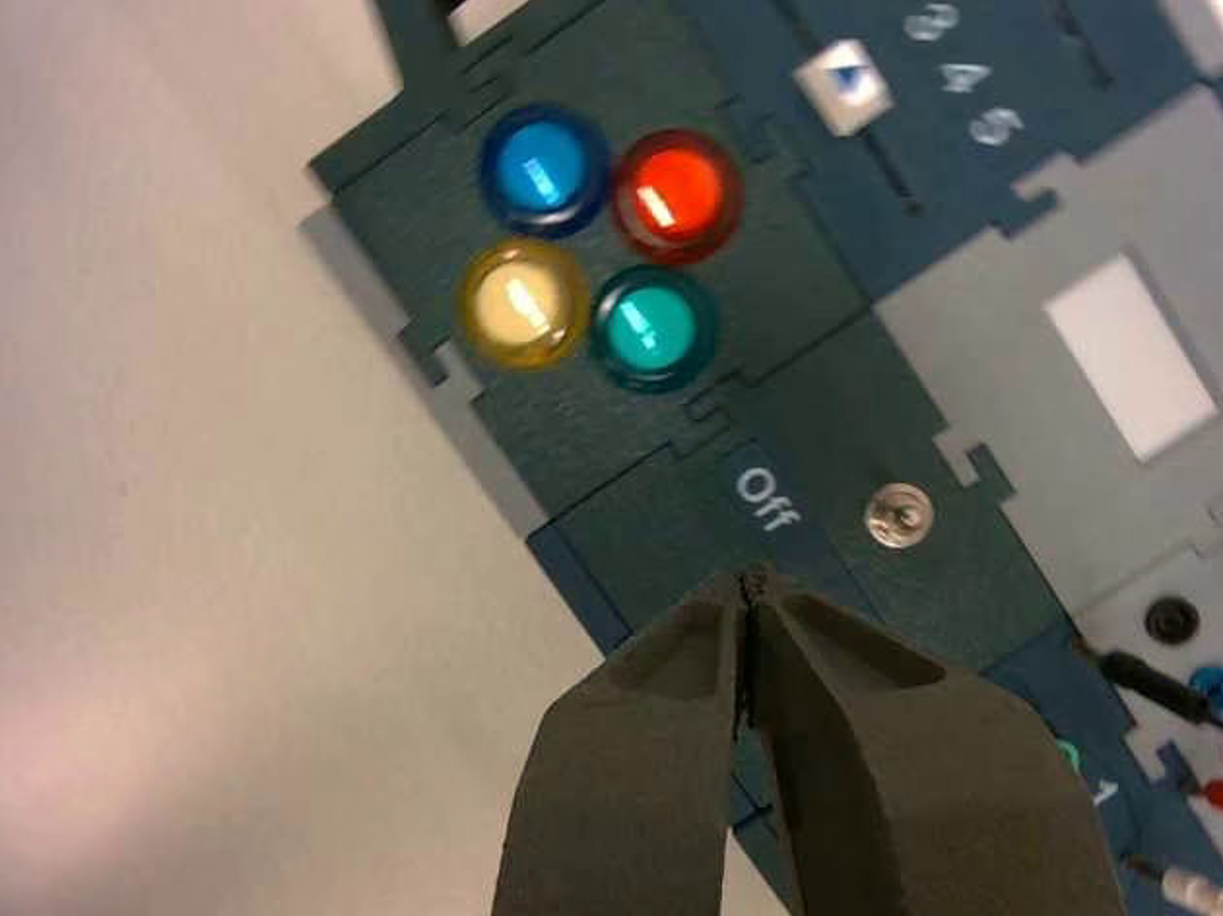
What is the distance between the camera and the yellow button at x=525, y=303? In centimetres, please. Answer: 20.3 cm
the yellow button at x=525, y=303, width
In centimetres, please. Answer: 3.1 cm
